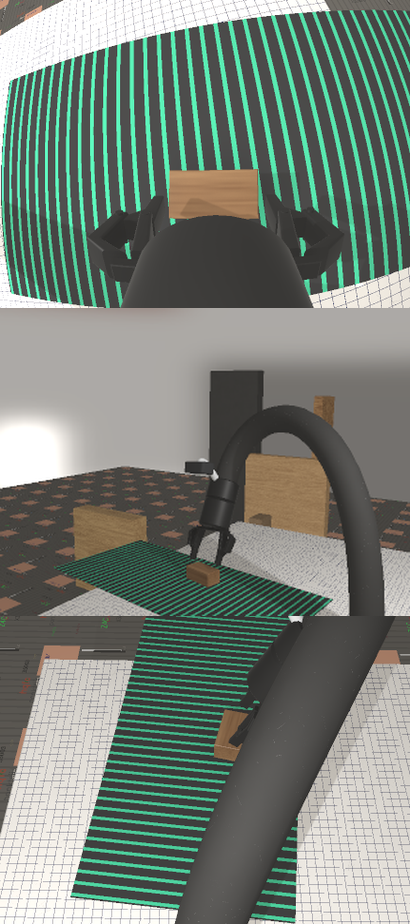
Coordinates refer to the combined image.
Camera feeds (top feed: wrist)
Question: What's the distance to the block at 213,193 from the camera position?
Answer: 18.6 centimetres

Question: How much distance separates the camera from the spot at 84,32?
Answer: 26.8 centimetres

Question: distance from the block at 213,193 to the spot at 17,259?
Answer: 22.6 centimetres

